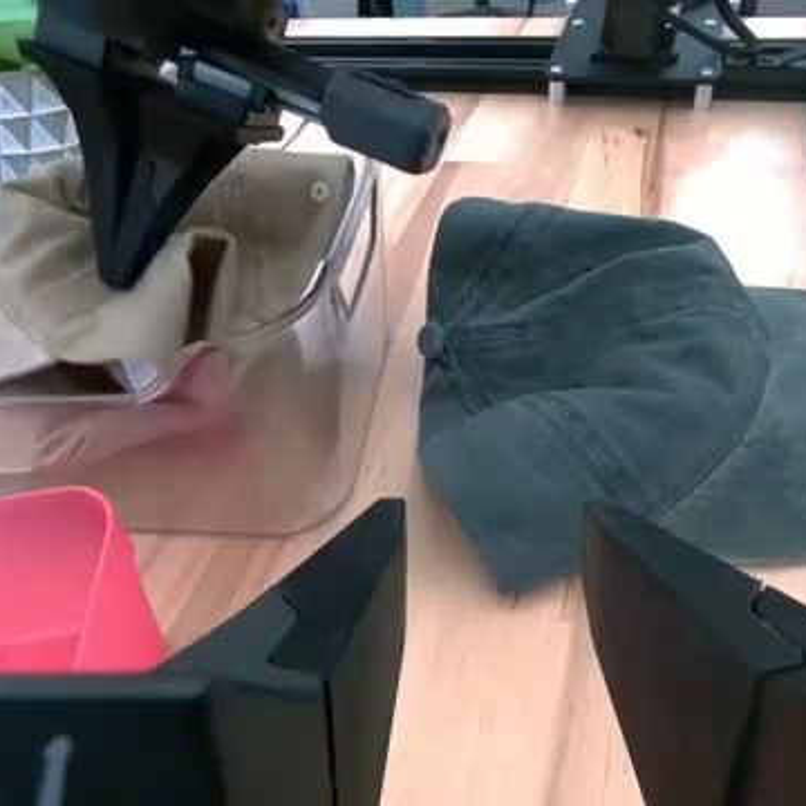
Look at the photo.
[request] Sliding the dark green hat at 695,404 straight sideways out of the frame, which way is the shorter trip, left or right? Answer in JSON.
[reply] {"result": "right"}
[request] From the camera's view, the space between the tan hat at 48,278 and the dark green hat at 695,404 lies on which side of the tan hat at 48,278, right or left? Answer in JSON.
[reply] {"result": "right"}
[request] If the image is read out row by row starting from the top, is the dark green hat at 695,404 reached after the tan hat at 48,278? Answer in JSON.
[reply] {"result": "yes"}
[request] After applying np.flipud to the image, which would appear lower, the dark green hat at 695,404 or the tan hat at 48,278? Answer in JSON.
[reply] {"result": "the tan hat"}
